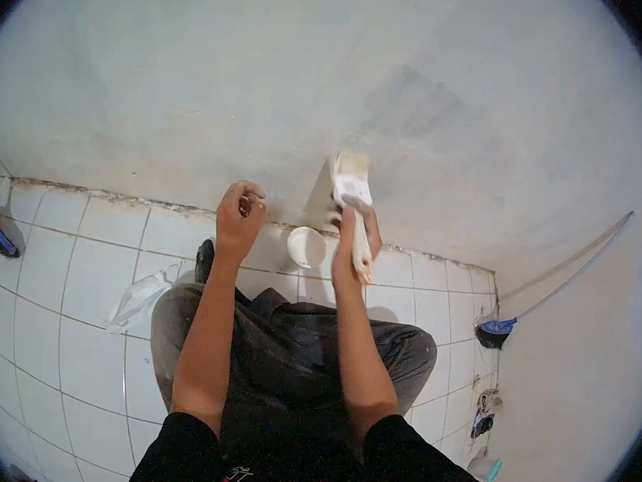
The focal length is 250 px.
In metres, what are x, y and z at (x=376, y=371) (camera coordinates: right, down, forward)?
(0.086, 0.195, 0.326)

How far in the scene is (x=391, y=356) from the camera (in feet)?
1.48

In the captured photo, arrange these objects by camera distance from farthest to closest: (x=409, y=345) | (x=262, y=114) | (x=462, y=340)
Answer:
1. (x=462, y=340)
2. (x=409, y=345)
3. (x=262, y=114)

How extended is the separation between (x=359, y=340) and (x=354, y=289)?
0.256ft

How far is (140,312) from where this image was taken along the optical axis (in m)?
0.41

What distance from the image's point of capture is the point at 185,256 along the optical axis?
0.51 m

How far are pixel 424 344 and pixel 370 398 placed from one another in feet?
0.75

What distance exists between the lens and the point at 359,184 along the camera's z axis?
14.96 inches

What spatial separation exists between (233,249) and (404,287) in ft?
1.95

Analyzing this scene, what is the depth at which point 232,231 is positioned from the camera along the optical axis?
342 millimetres

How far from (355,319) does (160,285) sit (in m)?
0.42

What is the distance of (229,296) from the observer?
334 millimetres

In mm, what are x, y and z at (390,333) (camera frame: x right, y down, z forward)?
(150, 196, 486)

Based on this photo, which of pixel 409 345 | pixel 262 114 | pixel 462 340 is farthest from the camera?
pixel 462 340

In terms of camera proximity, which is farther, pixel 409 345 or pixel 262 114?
pixel 409 345

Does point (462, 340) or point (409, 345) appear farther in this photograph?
point (462, 340)

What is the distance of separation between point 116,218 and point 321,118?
0.53 m

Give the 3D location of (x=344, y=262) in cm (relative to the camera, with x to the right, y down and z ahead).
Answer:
(3.3, 3.1, 34.5)

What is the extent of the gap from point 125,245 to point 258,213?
385 mm

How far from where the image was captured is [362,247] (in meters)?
0.34

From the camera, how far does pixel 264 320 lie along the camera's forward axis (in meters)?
0.46

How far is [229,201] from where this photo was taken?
1.138 ft
